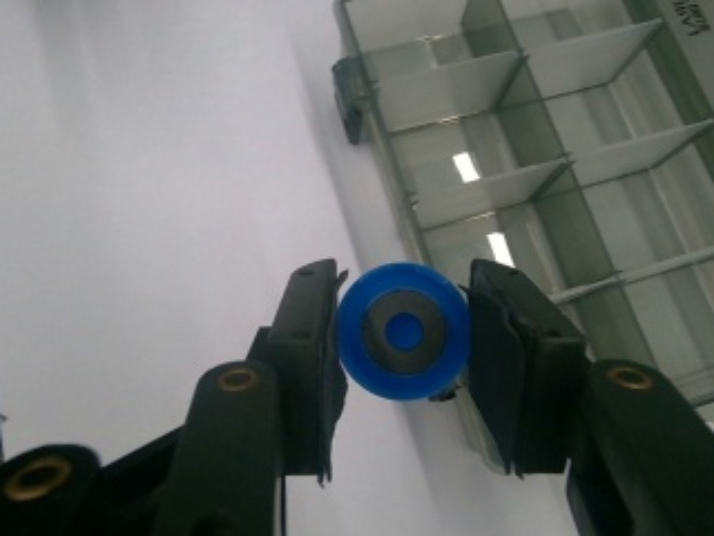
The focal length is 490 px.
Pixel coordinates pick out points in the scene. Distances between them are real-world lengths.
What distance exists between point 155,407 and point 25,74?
0.169m

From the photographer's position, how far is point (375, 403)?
19.9cm

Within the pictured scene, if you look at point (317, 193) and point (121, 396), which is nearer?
point (121, 396)

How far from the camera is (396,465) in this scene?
0.634ft

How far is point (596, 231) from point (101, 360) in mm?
200

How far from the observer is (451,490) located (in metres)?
0.192

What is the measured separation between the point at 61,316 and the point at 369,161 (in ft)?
0.486

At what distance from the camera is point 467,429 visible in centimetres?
19.1

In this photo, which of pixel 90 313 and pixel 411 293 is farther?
pixel 90 313

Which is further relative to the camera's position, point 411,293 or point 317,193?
point 317,193

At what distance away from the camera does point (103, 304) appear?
0.669 ft

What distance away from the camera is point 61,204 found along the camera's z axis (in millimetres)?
214

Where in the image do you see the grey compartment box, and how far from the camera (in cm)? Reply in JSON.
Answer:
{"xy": [603, 168], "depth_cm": 20.6}

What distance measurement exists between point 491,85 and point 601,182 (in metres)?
0.070

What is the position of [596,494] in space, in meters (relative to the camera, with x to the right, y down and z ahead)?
(0.031, 0.029, 0.062)

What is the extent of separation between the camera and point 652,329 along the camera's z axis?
21.0 centimetres

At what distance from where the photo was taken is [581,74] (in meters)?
0.224

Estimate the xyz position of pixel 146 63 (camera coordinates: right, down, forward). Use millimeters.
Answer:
(-101, -98, 233)
